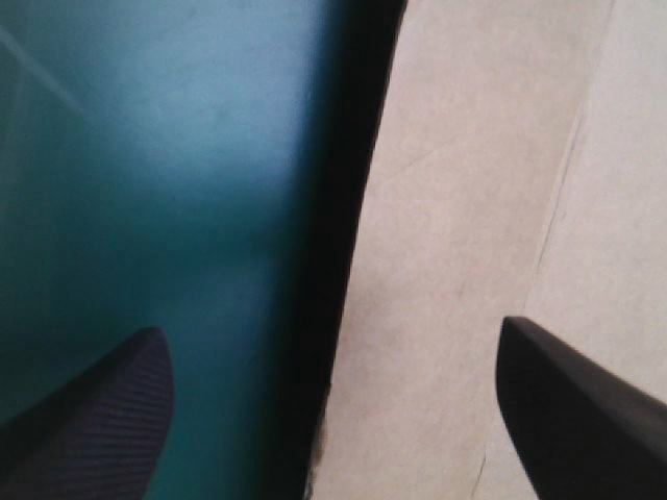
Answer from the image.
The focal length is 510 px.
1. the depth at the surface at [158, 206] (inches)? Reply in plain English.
The estimated depth of the surface at [158, 206] from the camera is 5.4 in.
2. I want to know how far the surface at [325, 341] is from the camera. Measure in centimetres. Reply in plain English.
The distance from the camera to the surface at [325, 341] is 17.0 cm.
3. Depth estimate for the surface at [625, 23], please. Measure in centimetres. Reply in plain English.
The distance between the lens and the surface at [625, 23] is 20.0 cm.
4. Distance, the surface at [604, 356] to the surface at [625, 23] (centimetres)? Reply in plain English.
The estimated distance from the surface at [625, 23] to the surface at [604, 356] is 15.0 cm.
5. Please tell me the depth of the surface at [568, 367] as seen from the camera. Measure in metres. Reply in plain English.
The surface at [568, 367] is at a depth of 0.092 m.
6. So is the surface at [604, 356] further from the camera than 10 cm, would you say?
Yes.
